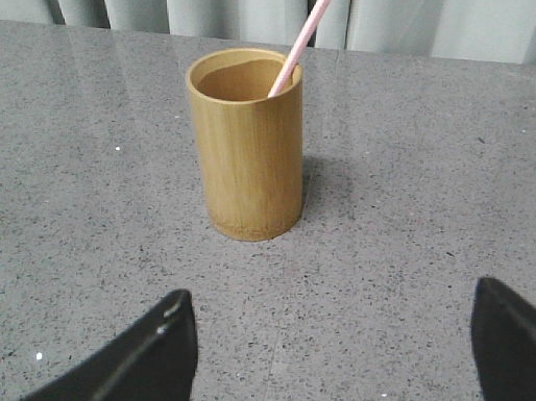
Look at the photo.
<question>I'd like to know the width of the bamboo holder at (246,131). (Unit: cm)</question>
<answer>The real width of the bamboo holder at (246,131) is roughly 7.5cm.</answer>
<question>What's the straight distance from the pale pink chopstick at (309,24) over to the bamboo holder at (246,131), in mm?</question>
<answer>Between the pale pink chopstick at (309,24) and the bamboo holder at (246,131), the distance is 89mm.</answer>
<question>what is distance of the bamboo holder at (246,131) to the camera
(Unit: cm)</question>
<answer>Relative to the camera, the bamboo holder at (246,131) sits at a depth of 33.9cm.</answer>
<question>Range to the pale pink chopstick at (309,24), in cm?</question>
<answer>The pale pink chopstick at (309,24) has a depth from the camera of 35.9cm.</answer>
